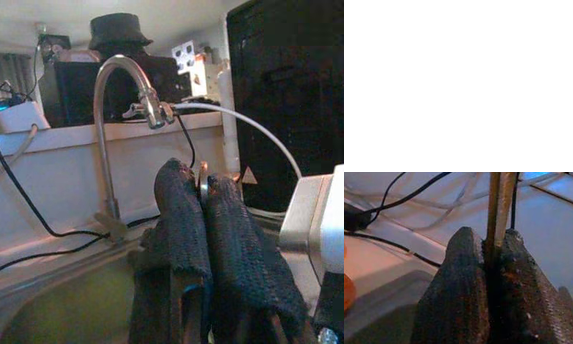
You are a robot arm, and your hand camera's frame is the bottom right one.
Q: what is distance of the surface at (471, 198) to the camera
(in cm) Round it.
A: Somewhere near 48 cm.
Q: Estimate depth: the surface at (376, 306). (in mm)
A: Approximately 336 mm.
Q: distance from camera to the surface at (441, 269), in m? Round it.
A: It's 0.07 m away.
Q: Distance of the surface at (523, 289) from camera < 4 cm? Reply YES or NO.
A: NO
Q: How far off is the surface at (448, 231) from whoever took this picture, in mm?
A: That's 510 mm.
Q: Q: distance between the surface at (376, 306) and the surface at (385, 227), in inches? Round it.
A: Around 9 in.
